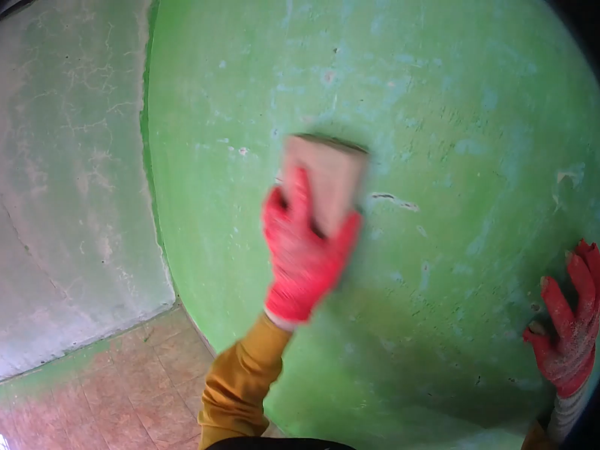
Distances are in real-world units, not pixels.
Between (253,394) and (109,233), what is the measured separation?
4.157ft

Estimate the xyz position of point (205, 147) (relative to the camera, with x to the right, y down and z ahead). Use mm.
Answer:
(-222, -189, 497)

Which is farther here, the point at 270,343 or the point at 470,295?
the point at 270,343

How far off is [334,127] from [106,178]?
115.3 centimetres

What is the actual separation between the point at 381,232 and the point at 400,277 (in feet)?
0.20

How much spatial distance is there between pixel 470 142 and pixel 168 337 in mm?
2029

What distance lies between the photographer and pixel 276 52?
26.7 centimetres

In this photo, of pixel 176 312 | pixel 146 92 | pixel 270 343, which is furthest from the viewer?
pixel 176 312

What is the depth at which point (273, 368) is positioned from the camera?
0.856 ft

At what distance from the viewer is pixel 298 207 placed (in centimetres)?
25.2

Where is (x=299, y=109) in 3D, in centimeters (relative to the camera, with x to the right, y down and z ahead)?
(0.2, -15.7, 28.6)

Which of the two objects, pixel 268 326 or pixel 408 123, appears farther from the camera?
pixel 268 326

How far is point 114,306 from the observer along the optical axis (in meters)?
1.24

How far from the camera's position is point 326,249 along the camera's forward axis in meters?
0.25

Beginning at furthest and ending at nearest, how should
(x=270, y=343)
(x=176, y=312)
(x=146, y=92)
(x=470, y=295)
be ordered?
(x=176, y=312)
(x=146, y=92)
(x=270, y=343)
(x=470, y=295)

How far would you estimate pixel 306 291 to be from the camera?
0.25 metres

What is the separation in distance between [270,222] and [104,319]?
1.87 m

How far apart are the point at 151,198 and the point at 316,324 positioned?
1.15 meters

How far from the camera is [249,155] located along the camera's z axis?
15.49 inches

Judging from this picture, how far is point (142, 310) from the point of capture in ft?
4.75

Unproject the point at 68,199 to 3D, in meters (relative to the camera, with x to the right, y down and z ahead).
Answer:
(-1.122, -0.141, 0.690)

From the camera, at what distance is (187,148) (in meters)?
0.58

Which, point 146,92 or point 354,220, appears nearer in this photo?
point 354,220
